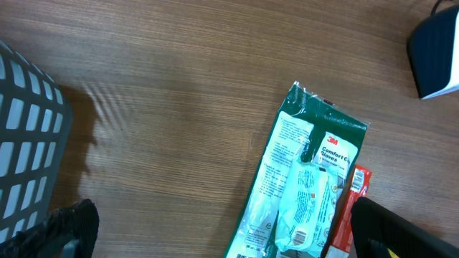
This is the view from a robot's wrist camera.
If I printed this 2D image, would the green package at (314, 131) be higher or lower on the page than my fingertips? Higher
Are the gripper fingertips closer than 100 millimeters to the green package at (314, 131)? No
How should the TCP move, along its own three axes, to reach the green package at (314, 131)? Right by 118 millimeters, down by 73 millimeters, forward by 220 millimeters
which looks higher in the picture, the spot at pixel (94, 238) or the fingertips The fingertips
